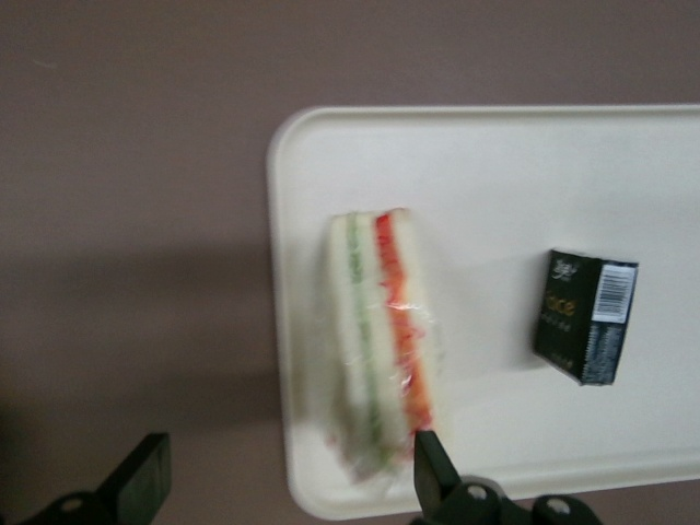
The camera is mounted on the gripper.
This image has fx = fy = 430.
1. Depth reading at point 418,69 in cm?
26.4
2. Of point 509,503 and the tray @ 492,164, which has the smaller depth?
point 509,503
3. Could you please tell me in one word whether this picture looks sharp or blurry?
Blurry.
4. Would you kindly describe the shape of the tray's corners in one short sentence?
The tray's visible corners are rounded.
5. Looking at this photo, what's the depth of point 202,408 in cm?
27.6
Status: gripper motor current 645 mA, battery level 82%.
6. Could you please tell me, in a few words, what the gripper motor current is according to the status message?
It is 645 mA.
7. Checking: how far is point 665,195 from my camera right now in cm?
29.4
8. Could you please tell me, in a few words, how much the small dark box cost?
Sorry, I can't tell its price.
